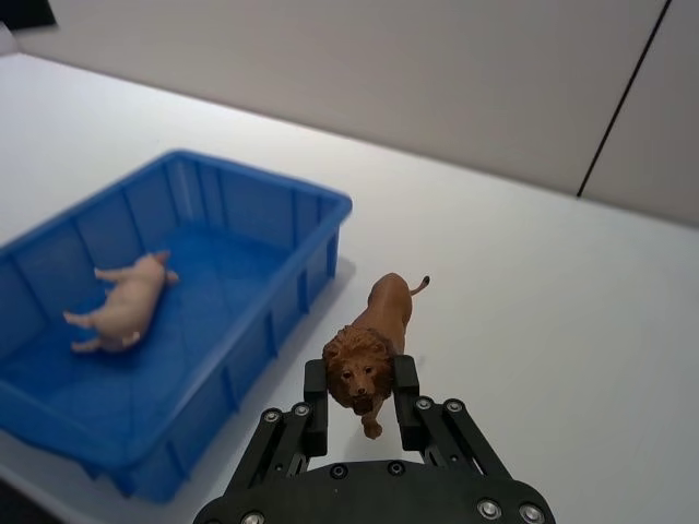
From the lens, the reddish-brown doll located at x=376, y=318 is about 7.2 in away.
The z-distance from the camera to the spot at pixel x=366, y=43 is 20.2 in.
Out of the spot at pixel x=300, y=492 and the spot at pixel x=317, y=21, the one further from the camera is the spot at pixel x=317, y=21.
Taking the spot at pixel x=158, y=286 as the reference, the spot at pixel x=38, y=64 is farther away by 15.8 in.
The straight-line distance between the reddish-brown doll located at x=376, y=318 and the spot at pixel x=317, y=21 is 18.4 in.
